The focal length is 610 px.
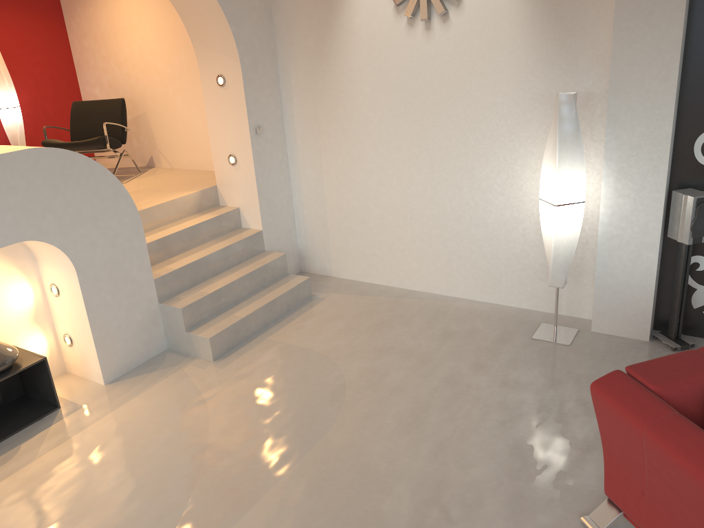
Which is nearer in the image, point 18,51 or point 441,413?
point 441,413

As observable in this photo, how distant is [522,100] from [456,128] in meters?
0.56

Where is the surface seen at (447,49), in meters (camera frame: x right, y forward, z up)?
(0.73, 4.70, 1.66)

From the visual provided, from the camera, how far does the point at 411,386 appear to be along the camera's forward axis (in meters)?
4.11

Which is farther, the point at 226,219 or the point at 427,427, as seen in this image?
the point at 226,219

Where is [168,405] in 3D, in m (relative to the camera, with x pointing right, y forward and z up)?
(-1.24, 4.11, -0.95)

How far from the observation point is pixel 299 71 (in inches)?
216

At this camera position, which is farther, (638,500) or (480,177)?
(480,177)

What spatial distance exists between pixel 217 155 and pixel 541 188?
297cm

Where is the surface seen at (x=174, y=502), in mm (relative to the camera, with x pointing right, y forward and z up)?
(-936, 3223, -1263)

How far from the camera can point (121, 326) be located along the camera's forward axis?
4.48m

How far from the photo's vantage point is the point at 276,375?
4.37 meters

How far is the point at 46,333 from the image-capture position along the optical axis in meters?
4.47

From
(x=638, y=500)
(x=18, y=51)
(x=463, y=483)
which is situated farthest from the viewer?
(x=18, y=51)

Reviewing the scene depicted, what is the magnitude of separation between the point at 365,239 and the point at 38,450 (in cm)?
317

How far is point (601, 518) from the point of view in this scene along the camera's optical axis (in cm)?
283

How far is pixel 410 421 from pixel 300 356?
1.18m

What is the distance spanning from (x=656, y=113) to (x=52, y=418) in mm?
4430

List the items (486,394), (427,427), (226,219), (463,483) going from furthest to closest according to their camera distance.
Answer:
(226,219), (486,394), (427,427), (463,483)

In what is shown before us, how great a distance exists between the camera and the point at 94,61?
22.6ft

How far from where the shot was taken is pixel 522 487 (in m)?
3.14

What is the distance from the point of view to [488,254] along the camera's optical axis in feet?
16.7

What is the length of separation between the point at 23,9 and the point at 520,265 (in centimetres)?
580
